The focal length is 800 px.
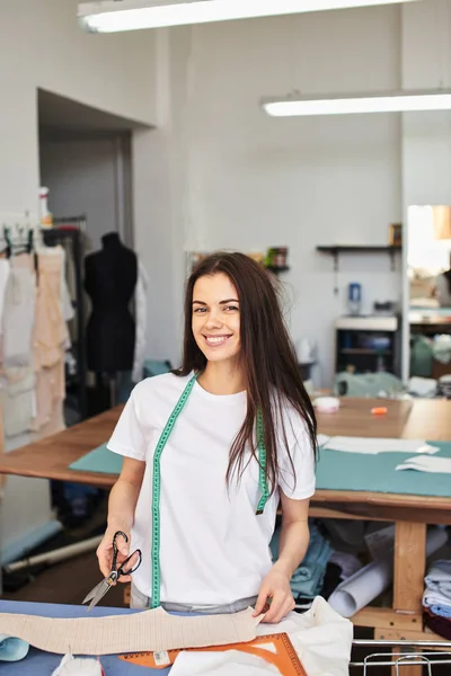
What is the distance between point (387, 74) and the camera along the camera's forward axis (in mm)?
6188

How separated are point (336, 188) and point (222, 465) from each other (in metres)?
5.08

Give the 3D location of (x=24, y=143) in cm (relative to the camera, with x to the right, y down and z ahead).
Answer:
(-108, -105, 433)

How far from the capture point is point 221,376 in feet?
5.65

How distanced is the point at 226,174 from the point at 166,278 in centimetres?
110

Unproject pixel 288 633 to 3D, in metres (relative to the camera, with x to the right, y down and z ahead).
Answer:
(0.11, 0.53, 1.44)

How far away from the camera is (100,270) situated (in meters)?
5.30

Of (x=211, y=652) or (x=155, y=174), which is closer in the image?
(x=211, y=652)

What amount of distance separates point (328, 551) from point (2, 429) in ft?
6.09

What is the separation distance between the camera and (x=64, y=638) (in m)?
1.42

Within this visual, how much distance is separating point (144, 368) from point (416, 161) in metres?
2.53

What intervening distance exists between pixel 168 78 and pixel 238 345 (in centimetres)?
501

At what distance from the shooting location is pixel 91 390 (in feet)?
20.8

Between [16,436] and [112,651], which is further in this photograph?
[16,436]

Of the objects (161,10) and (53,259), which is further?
(53,259)

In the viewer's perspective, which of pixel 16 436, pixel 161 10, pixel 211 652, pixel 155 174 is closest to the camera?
pixel 211 652

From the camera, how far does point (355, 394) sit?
4.75 m

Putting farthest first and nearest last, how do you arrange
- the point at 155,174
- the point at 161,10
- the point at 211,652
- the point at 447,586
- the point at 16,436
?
the point at 155,174
the point at 16,436
the point at 161,10
the point at 447,586
the point at 211,652

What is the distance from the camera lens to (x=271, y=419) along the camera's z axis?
5.40ft

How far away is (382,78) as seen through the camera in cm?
620

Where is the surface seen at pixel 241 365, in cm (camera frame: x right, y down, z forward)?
(3, 6, 170)

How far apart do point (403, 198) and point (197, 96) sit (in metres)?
1.97

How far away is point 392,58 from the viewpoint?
20.2ft
